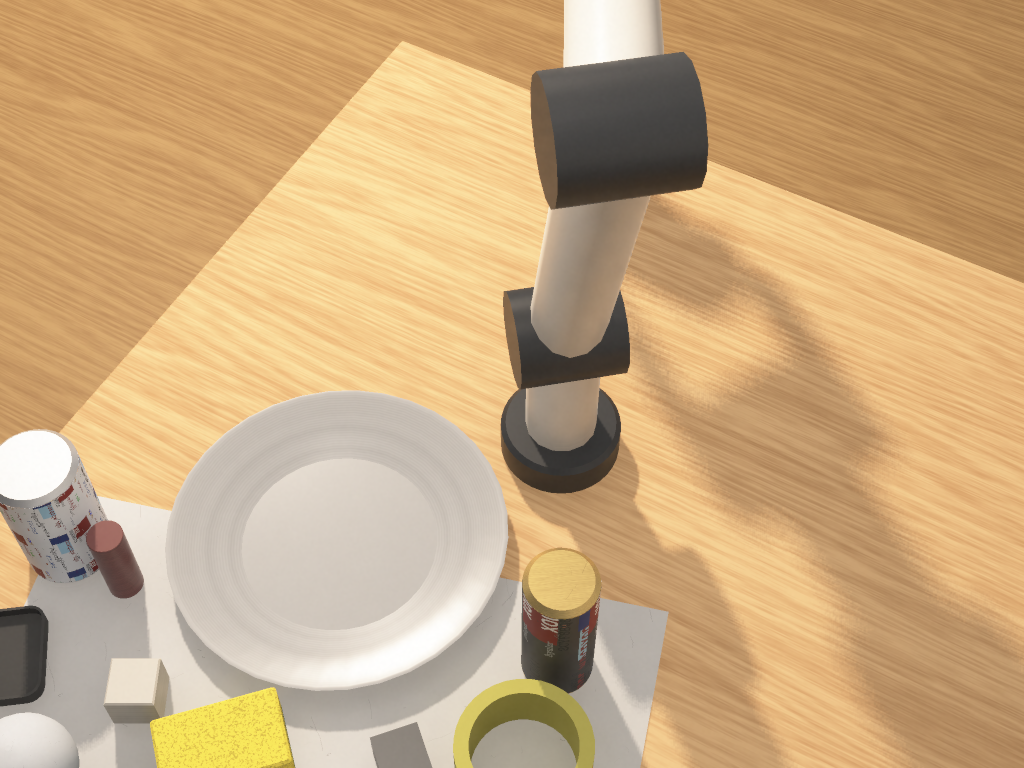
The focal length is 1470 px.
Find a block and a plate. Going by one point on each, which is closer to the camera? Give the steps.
Block: at (136, 690), depth ≈ 103.8 cm
Plate: at (336, 540), depth ≈ 114.3 cm
Comparison: 103.8 < 114.3
Answer: block
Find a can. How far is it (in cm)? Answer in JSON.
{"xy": [49, 504], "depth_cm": 103.4}
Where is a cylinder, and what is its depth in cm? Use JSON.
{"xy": [115, 559], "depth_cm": 107.1}
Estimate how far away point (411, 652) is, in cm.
107.5
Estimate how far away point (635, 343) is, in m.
1.26
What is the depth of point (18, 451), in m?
1.05
